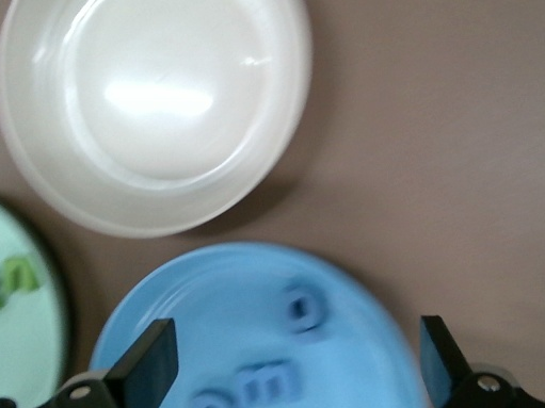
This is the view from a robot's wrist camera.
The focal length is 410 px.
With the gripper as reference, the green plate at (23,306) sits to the left.
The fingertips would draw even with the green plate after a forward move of 109 millimeters.
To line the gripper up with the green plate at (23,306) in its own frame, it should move 192 millimeters to the left and 44 millimeters down.
